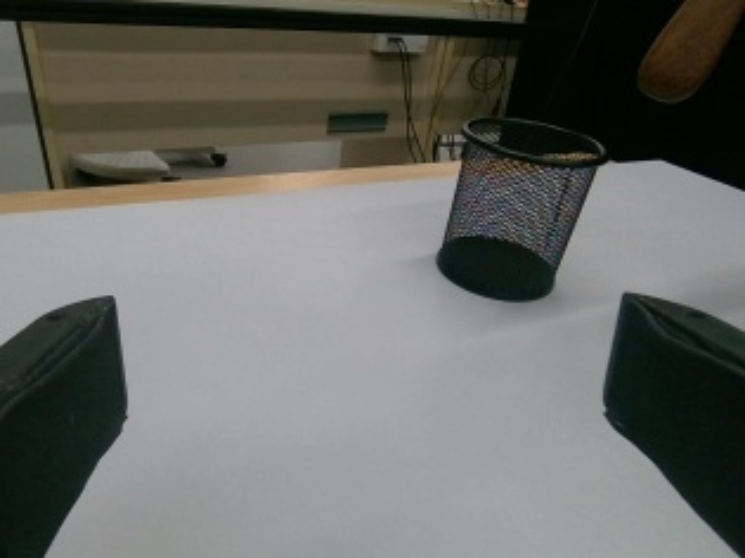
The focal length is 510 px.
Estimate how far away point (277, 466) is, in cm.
21.1
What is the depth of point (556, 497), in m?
0.209
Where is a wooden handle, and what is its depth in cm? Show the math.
Location: (684, 53)
Edges: (664, 29), (716, 60)
Apparent size = sqrt((716 - 664)**2 + (60 - 29)**2) = 61 px
Physical size ~ 2.9 cm
Distance = focal length * physical size / apparent size = 510 * 2.9 / 61 = 24.2 cm
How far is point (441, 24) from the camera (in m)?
1.257
